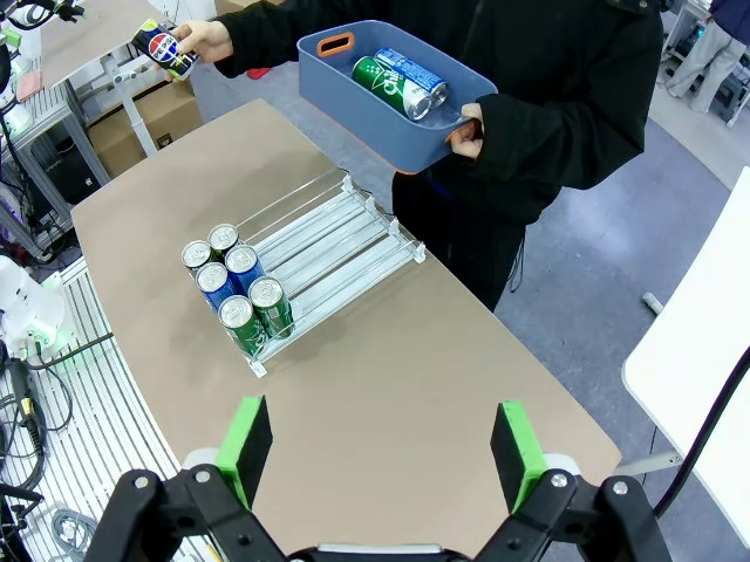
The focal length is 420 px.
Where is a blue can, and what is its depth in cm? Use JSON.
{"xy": [212, 280], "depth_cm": 61.0}
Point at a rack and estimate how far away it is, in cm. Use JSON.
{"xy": [329, 248], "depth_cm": 80.1}
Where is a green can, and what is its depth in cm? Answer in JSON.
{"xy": [396, 90], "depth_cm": 58.4}
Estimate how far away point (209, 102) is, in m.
2.33
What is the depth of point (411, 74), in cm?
59.2
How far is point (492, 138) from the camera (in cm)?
51.2
